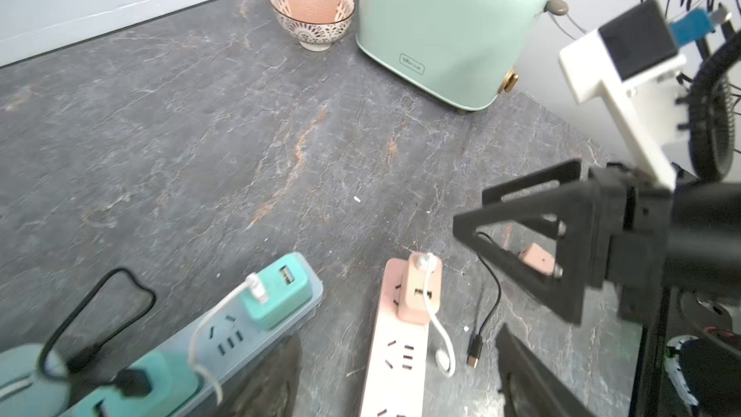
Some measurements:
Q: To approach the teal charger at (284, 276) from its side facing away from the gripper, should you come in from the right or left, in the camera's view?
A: left
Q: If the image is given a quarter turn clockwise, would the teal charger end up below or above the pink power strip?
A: above
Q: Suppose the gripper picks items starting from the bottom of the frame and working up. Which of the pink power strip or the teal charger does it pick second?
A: the teal charger
